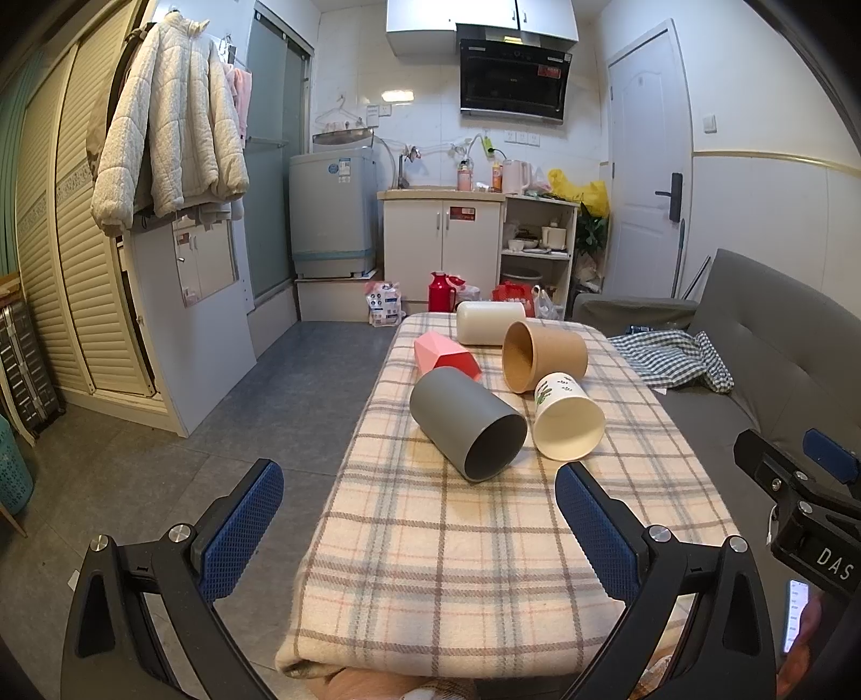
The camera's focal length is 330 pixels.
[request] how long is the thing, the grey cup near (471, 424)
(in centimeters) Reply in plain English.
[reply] About 11.6 centimetres.
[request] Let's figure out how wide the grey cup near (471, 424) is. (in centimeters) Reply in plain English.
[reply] It's about 6.7 centimetres across.
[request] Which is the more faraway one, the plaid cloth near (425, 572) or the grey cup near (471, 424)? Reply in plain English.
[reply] Looks like the grey cup.
